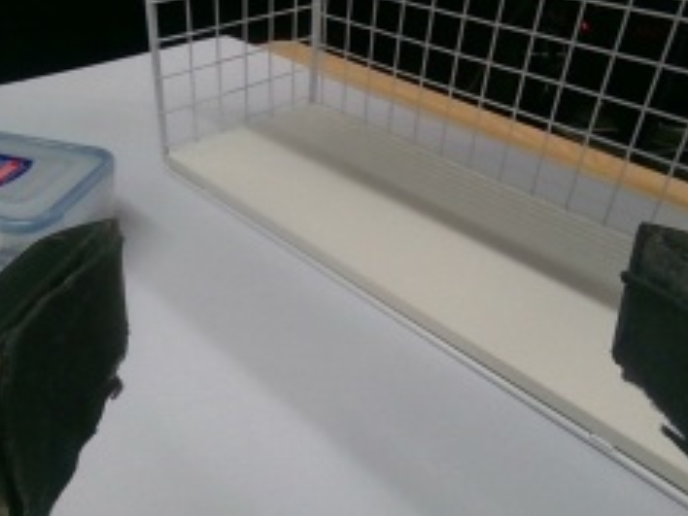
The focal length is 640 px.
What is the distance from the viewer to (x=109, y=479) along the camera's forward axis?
255mm

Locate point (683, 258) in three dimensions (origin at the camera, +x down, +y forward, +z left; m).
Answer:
(0.000, 0.082, -0.042)

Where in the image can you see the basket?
(567,141)

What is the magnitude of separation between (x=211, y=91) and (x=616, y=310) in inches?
15.85

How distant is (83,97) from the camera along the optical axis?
0.564 meters

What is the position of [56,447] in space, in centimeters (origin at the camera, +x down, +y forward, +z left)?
(2.3, 7.5, 3.4)

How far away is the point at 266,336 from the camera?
1.084 ft

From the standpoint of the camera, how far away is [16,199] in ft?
1.070

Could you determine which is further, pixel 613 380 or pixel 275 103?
pixel 275 103

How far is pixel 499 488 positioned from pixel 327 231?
18.0 centimetres

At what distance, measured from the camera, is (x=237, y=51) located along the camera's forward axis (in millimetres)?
703

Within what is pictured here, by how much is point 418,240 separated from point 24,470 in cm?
33.2

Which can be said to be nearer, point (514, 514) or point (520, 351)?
point (514, 514)

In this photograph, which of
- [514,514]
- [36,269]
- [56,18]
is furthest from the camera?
[56,18]

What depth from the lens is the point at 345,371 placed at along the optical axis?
315 millimetres

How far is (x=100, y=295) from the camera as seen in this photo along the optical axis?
0.084 m

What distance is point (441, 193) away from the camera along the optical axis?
43.5 centimetres

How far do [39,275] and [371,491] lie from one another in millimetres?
215
